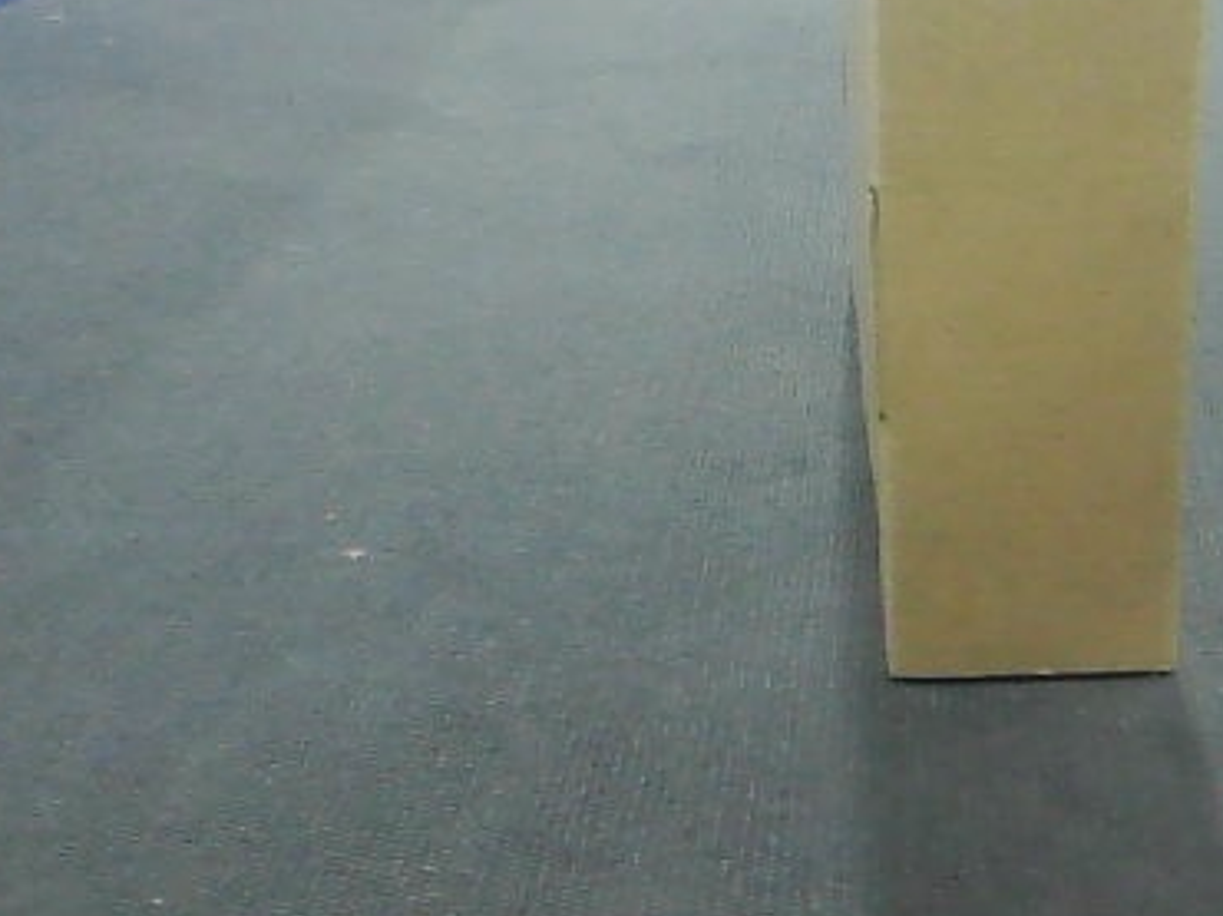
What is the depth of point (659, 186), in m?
0.619
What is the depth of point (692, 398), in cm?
44.4
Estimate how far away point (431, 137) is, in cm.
68.2
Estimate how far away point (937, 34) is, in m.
0.261
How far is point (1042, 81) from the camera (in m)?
0.263
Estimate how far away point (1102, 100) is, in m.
0.264
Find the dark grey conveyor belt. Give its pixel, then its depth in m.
(335, 471), 0.406 m
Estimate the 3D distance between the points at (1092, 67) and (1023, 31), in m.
0.013
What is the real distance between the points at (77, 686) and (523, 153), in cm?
36.9
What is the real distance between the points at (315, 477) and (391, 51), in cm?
45.8
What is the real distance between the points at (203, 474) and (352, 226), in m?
0.189
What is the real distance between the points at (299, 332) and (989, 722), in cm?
28.0
